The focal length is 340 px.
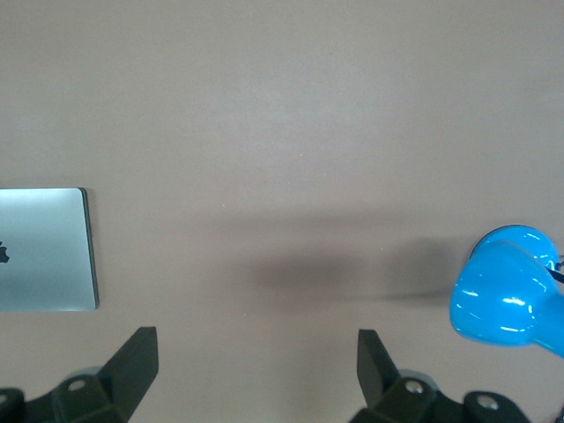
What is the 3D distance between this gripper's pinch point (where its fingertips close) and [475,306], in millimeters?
274

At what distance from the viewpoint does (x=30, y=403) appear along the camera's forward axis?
0.338 feet

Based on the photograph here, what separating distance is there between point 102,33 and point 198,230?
1.106 feet

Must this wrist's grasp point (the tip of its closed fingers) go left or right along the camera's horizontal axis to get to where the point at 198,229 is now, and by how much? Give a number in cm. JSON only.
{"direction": "left", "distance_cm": 13.0}

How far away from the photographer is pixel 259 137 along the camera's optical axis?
1.758 ft

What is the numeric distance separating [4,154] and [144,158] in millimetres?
232

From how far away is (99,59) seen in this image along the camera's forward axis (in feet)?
1.717

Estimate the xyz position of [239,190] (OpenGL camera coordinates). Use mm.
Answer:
(-72, 36, -550)

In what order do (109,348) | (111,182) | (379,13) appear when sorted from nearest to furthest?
1. (379,13)
2. (111,182)
3. (109,348)

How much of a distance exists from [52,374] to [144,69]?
559 mm

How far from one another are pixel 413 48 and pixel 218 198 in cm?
37.7

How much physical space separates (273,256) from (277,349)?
0.168 meters

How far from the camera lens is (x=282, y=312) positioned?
581 millimetres

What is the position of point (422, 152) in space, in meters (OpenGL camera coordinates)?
(0.217, 0.096, -0.533)

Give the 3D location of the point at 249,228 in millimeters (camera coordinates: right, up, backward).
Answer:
(-56, -26, -559)

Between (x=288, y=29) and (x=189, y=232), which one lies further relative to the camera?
(x=189, y=232)

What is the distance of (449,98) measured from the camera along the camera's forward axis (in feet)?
1.704

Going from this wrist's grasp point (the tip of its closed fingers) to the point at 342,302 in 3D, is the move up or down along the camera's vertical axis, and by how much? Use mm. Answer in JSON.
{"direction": "down", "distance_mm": 92}

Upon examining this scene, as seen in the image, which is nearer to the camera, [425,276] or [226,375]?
[425,276]

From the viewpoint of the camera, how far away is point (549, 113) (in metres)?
0.519

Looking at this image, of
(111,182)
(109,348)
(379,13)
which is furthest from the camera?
(109,348)

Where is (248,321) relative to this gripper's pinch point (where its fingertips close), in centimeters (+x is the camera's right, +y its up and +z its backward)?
(-5.1, -12.6, -42.1)

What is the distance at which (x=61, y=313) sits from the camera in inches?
23.28

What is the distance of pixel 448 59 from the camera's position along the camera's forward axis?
51.1 centimetres

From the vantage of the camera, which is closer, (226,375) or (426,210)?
(426,210)

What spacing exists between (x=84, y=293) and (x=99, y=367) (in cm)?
14.2

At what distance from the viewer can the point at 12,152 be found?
549 millimetres
